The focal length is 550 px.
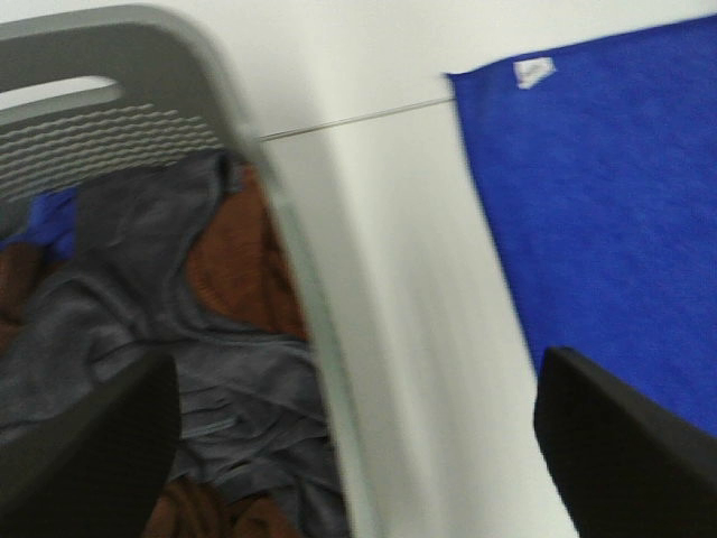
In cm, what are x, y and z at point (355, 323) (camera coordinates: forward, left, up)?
(41.2, 0.1, -5.9)

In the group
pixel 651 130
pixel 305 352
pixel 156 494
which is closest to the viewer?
pixel 156 494

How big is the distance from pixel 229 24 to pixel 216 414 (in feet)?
1.014

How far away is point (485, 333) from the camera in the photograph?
404 mm

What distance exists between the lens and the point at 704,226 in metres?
0.408

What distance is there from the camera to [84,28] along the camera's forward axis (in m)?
0.228

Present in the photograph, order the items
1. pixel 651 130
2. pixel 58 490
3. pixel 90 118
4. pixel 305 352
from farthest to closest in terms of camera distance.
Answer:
pixel 651 130 → pixel 305 352 → pixel 90 118 → pixel 58 490

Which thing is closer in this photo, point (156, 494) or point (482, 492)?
point (156, 494)

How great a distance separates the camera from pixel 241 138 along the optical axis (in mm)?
235

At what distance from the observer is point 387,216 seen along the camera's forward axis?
0.427 metres

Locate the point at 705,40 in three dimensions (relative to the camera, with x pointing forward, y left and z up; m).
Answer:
(0.439, -0.275, 0.160)

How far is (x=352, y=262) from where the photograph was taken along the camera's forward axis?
0.421 metres

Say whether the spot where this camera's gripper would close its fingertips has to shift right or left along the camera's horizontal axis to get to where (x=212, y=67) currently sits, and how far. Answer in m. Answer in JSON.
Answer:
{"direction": "left", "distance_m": 0.061}

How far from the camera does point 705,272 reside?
1.315 ft

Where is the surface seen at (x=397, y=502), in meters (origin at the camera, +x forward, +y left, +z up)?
(0.385, -0.028, -0.178)

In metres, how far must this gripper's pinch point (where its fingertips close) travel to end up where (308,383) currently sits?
0.257

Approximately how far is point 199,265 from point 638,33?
1.254 feet

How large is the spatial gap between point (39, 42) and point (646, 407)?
0.258 meters

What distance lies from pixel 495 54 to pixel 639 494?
16.36 inches

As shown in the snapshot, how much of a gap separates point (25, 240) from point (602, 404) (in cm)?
39.7

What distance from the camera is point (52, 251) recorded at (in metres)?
0.379

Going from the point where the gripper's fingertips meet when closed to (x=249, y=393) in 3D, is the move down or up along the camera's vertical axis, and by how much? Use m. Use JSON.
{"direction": "down", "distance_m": 0.068}

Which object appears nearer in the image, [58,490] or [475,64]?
[58,490]

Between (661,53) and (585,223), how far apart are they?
0.154 m

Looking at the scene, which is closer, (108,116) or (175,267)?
(108,116)

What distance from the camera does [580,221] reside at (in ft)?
1.363

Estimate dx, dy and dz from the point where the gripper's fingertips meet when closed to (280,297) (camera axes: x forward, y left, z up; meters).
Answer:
(0.245, 0.050, -0.003)
